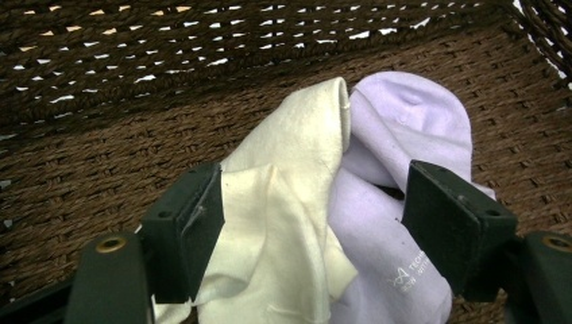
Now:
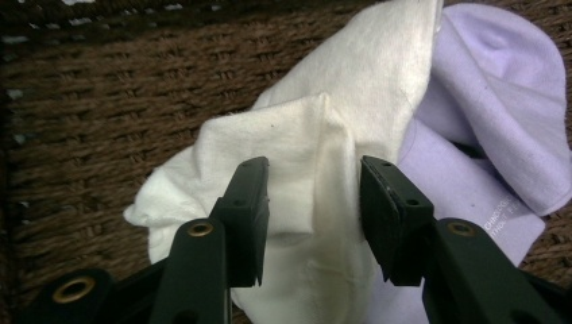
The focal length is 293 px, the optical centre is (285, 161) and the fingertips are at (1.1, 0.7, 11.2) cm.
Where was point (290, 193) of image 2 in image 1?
[243, 244]
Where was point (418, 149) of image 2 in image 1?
[352, 199]
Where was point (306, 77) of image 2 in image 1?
[252, 150]
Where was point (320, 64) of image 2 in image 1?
[261, 139]
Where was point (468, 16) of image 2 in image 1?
[387, 81]
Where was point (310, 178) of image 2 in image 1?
[260, 233]
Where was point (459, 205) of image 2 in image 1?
[391, 244]
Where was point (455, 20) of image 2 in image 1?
[376, 86]
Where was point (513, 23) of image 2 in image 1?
[422, 85]
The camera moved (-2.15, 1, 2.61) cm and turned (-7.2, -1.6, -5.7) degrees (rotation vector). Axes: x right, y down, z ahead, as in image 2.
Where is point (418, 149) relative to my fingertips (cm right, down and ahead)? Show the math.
In image 1: (352, 199)
Lens distortion: small
With the camera's turn undone = (352, 199) rotated by (7.2, 1.6, 5.7) degrees = (358, 169)
Disparity in x = 358 - 418 = -60 px
Pixels from centre = 358 - 285 = 73 px
Depth = (focal length * move right - pixels from centre * move ahead) / disparity = (293 * (-2.15) - 73 * 2.61) / (-60) = (-629.95 - 190.53) / (-60) = -820.48 / (-60) = 13.7 cm
Right of the camera = (x - centre x) * depth / focal length = (418 - 285) * 13.7 / 293 = 6.2 cm
Down from the camera = (y - centre y) * depth / focal length = (149 - 161) * 13.7 / 293 = -0.6 cm
From the fingertips = (right, down, depth) - fingertips = (6.2, -0.6, 13.7) - (1.1, 0.7, 11.2) = (5.1, -1.3, 2.5) cm
If I closed now, would that point be between the fingertips? no
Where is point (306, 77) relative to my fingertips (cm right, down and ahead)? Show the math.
In image 1: (252, 150)
Lens distortion: small
With the camera's turn undone = (252, 150) rotated by (7.2, 1.6, 5.7) degrees = (263, 110)
Disparity in x = 263 - 306 = -43 px
Pixels from centre = 263 - 285 = -22 px
Depth = (focal length * move right - pixels from centre * move ahead) / disparity = (293 * (-2.15) - (-22) * 2.61) / (-43) = (-629.95 - (-57.42)) / (-43) = -572.53 / (-43) = 13.3 cm
Right of the camera = (x - centre x) * depth / focal length = (306 - 285) * 13.3 / 293 = 1.0 cm
Down from the camera = (y - centre y) * depth / focal length = (77 - 161) * 13.3 / 293 = -3.8 cm
From the fingertips = (right, down, depth) - fingertips = (1.0, -3.8, 13.3) - (1.1, 0.7, 11.2) = (-0.1, -4.5, 2.1) cm
If I closed now, would that point be between the fingertips? no
